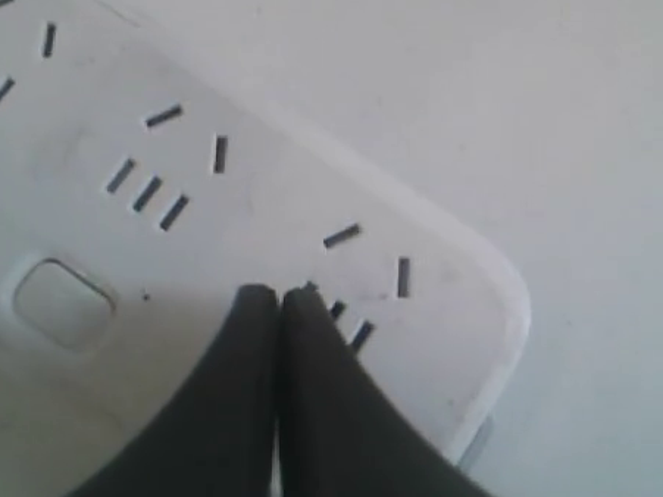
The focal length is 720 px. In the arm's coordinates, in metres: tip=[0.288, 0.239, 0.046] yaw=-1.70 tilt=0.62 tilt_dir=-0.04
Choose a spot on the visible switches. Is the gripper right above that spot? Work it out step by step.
Visible switches: pixel (62, 302)
Where the gripper would land: (289, 368)
Error right in the picture ≈ -0.047 m
Error up in the picture ≈ 0.013 m
Picture right, in the arm's axes = (cos(yaw), sin(yaw)) = (cos(-1.70), sin(-1.70)) = (-0.129, -0.992)
Picture up, in the arm's axes = (-sin(yaw), cos(yaw)) = (0.992, -0.129)
Move = error right · picture right + error up · picture up = -0.047 · (-0.129, -0.992) + 0.013 · (0.992, -0.129) = (0.019, 0.045) m
Target = tip + move = (0.288, 0.239) + (0.019, 0.045) = (0.307, 0.284) m
Length of the move = √(0.019² + 0.045²) = 0.049 m
Lined up (within 0.02 m)? 0.049 ≥ 0.02, so no
